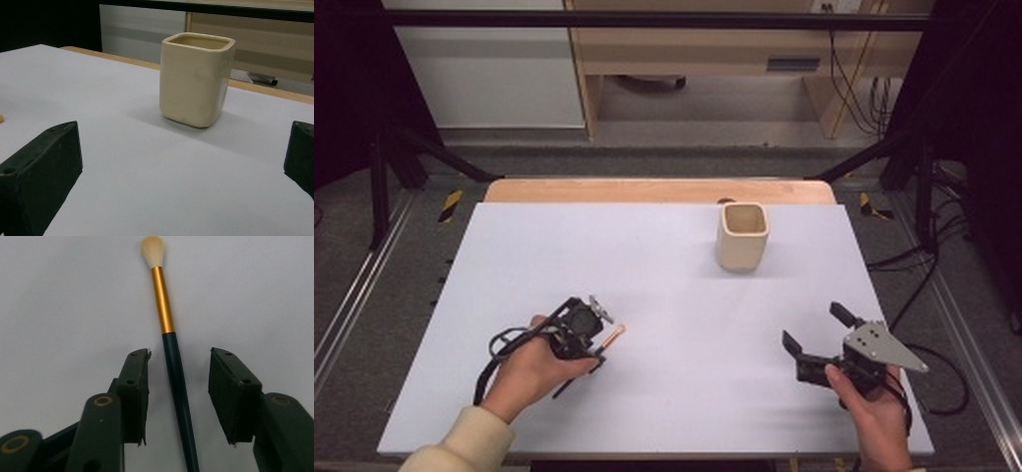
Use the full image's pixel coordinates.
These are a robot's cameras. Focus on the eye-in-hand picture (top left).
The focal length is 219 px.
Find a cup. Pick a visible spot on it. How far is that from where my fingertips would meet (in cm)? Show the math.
Where the fingertips would meet: pixel (180, 127), depth ≈ 11.2 cm
Cup: pixel (197, 78), depth ≈ 25.6 cm
Ahead = object depth - fingertip depth = 25.6 - 11.2 = 14.4 cm
Right of the fingertips ≈ 3.1 cm
Down from the fingertips ≈ -4.9 cm
Total distance = √(ahead² + right² + down²) = √(14.4² + 3.1² + (-4.9)²) = 15.5 cm
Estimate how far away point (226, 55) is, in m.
0.247
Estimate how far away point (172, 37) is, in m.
0.288
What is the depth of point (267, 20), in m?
1.218
